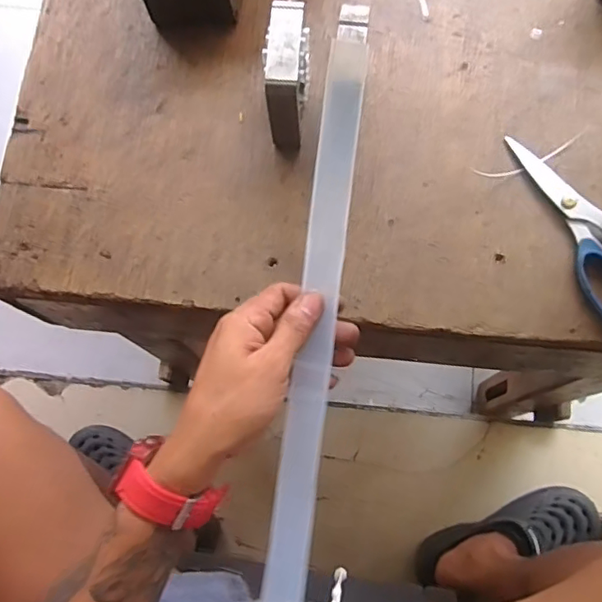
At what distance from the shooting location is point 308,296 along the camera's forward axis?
15.05 inches

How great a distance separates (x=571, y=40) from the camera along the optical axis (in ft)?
1.538

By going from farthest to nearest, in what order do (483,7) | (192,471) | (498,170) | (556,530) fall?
(556,530) > (483,7) > (498,170) > (192,471)

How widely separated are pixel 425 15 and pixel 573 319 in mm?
290

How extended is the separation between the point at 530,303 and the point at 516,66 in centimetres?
20.9

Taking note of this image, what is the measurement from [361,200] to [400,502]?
56.2 centimetres

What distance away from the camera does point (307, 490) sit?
1.255 feet

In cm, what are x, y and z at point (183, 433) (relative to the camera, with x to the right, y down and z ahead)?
(-7.2, 8.4, 33.7)

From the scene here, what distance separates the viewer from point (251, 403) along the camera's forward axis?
1.111 feet

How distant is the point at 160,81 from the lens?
48.0 centimetres

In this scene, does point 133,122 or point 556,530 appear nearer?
point 133,122

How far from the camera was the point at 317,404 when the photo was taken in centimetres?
38.6

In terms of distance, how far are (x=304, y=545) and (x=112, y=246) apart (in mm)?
273

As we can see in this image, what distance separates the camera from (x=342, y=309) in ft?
1.340

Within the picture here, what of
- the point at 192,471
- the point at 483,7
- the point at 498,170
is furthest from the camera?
the point at 483,7

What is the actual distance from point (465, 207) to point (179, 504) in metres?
0.304

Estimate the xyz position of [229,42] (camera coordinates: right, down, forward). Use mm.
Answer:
(-59, -220, 484)

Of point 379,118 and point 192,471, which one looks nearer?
point 192,471

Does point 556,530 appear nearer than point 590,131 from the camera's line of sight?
No

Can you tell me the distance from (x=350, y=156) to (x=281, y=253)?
3.66 inches

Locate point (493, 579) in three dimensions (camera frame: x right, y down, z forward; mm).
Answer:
(224, 322, 597)

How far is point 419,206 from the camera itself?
433mm

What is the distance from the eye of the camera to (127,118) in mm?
471
